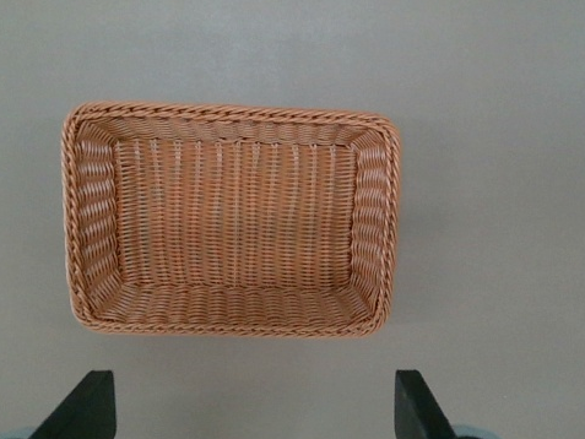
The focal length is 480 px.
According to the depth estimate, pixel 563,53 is 54 centimetres from the camera.
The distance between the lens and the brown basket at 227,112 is 47 centimetres.
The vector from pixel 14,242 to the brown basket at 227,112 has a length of 30 centimetres.
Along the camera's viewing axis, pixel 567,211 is 58 centimetres out.
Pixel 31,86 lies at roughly 51 centimetres from the camera.
